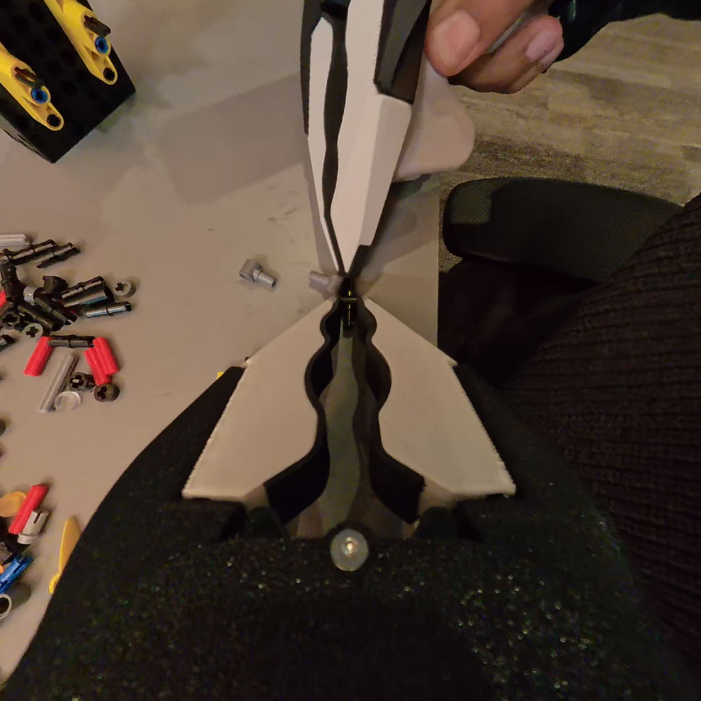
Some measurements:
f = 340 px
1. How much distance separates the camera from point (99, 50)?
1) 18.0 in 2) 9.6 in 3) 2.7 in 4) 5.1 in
4)
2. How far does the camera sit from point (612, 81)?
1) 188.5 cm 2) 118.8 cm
2)
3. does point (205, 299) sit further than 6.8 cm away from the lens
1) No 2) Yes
2)
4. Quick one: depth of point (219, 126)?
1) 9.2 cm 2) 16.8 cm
2)
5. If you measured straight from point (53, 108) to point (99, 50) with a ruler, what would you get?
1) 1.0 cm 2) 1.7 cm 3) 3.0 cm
3)
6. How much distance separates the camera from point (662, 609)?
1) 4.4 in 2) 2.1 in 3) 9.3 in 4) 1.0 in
1)
